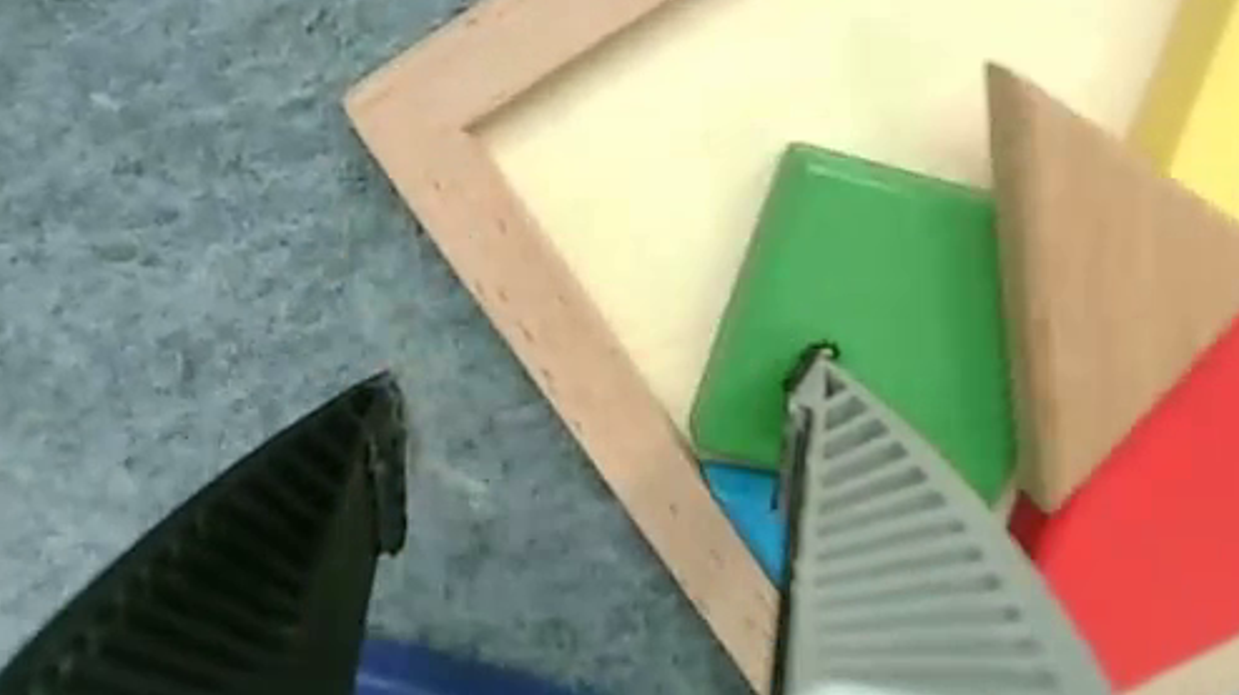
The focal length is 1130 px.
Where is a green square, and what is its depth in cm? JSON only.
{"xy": [874, 257], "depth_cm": 12.0}
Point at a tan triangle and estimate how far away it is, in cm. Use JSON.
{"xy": [1129, 274], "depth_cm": 11.1}
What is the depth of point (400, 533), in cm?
12.6
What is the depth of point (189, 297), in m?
0.136
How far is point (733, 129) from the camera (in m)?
0.125
